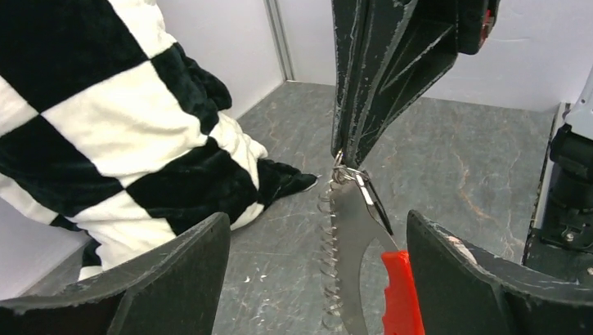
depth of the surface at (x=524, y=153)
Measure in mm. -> 627 millimeters, roughly.
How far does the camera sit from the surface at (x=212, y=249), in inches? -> 4.9 inches from the camera.
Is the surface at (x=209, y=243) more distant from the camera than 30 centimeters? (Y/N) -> N.
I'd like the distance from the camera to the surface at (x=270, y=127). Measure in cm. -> About 88.3 centimeters from the camera.
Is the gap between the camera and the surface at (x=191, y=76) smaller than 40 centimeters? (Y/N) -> N.
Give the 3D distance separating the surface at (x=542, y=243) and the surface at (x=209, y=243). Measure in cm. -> The distance is about 53.0 centimeters.
